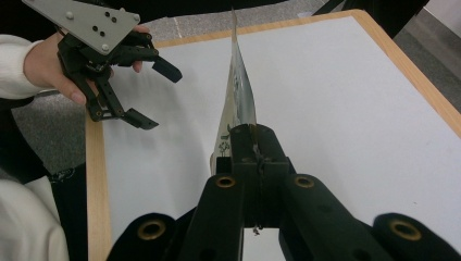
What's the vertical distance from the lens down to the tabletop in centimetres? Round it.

About 30 centimeters

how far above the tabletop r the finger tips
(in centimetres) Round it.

About 20 centimeters

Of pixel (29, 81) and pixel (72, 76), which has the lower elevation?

Pixel (29, 81)

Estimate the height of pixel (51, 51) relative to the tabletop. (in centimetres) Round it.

About 11 centimeters

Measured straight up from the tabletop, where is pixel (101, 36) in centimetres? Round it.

About 13 centimeters

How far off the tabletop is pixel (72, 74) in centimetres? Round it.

About 10 centimeters

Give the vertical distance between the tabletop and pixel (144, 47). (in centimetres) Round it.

About 8 centimeters

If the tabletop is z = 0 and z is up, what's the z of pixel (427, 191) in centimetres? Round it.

About 0 centimeters

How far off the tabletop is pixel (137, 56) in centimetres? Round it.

About 8 centimeters

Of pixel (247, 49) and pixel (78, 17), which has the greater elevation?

Pixel (78, 17)

